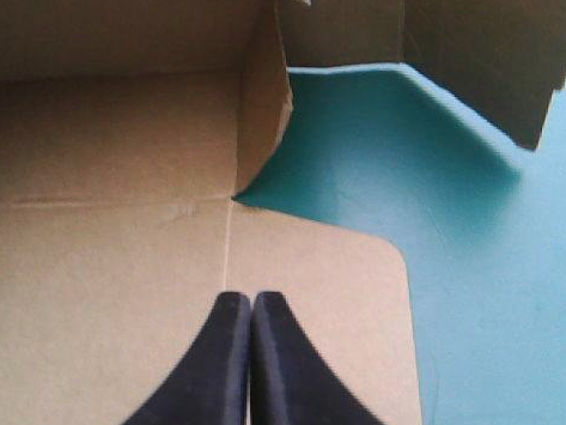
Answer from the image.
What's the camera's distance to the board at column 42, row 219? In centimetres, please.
35.0 centimeters
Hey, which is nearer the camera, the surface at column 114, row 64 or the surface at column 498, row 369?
the surface at column 498, row 369
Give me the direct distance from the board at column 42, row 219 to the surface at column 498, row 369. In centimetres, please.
26.1 centimeters
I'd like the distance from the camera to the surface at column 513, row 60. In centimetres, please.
29.0 centimeters
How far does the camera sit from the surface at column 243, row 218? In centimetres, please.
33.6 centimeters
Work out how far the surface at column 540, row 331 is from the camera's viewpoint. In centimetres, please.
29.4 centimeters
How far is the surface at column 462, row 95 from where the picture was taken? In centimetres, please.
34.1 centimeters
